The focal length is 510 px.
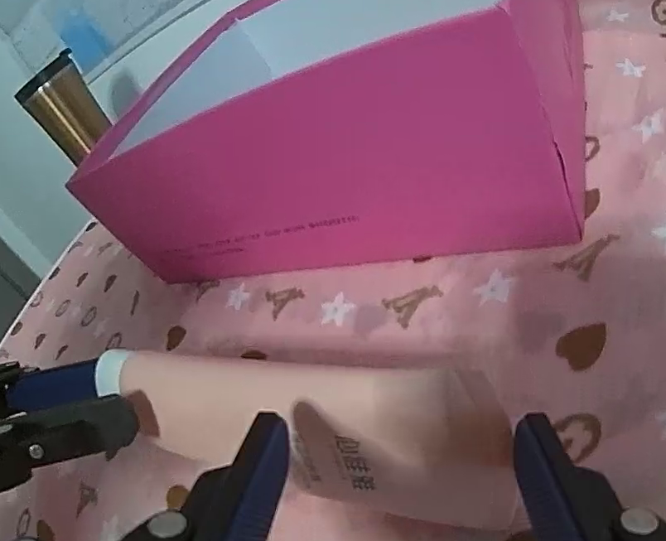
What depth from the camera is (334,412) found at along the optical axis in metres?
0.112

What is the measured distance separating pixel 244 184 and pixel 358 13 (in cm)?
23.4

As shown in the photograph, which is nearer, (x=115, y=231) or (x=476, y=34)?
(x=476, y=34)

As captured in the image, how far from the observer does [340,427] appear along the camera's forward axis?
110 millimetres

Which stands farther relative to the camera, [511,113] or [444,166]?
[444,166]

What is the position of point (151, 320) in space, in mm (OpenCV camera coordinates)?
(-123, 32, 329)

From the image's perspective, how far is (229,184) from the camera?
22.9 centimetres

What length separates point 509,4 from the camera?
127mm

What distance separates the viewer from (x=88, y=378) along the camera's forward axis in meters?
0.218

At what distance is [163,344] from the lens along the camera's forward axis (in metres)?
0.300

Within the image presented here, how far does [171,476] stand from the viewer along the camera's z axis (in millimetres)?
217

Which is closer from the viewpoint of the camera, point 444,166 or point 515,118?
point 515,118

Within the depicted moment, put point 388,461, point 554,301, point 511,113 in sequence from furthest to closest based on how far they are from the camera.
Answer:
point 554,301, point 511,113, point 388,461

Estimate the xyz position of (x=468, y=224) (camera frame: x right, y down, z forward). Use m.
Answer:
(0.054, -0.019, 0.202)

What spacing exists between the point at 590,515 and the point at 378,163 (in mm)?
145

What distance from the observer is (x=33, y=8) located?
0.579 meters

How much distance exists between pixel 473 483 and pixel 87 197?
0.938ft

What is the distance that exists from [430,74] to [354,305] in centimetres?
11.6

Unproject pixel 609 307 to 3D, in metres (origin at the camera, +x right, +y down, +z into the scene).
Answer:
(0.096, 0.012, 0.160)

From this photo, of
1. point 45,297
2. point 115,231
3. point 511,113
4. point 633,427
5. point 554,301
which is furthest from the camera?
point 45,297

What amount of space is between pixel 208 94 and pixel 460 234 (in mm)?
282

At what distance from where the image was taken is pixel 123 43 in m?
0.574

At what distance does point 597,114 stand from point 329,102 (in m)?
0.153
